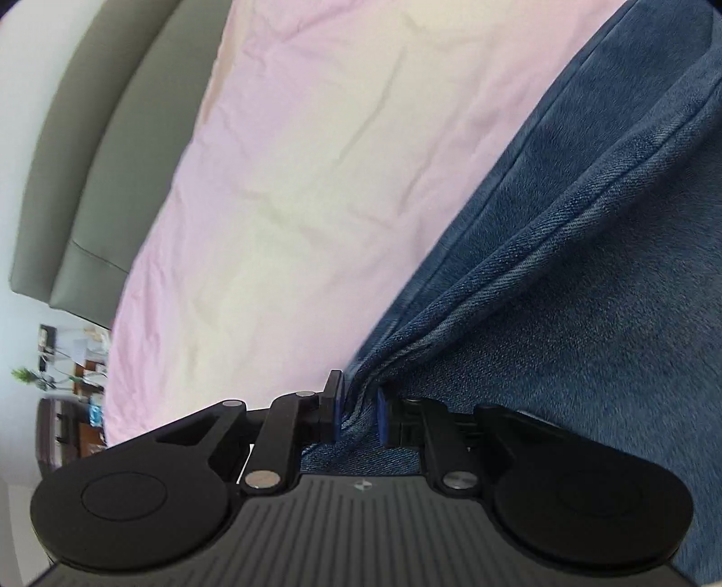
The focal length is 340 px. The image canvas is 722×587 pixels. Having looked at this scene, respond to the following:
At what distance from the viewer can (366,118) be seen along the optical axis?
220 millimetres

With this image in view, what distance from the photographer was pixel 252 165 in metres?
0.325

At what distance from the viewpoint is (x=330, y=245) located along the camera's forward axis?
0.216 meters

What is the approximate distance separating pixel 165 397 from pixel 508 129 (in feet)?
1.533

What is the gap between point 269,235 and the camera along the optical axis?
0.886 ft

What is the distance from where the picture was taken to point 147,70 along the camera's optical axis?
56.7 cm

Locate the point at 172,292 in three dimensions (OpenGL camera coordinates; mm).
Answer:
(-267, 13, -410)

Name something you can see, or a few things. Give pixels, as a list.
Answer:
- pants [586, 316]

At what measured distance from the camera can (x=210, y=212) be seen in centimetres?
37.2

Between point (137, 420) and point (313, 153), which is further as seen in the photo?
point (137, 420)

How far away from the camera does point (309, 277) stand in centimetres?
22.4

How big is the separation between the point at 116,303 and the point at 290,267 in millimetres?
1024

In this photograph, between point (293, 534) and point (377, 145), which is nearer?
point (293, 534)

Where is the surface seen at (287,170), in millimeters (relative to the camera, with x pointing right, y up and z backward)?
(-68, 116, -275)

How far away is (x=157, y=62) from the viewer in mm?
562

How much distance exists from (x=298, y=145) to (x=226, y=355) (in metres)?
0.199

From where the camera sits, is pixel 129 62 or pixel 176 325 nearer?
pixel 176 325

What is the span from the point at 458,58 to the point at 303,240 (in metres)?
0.171
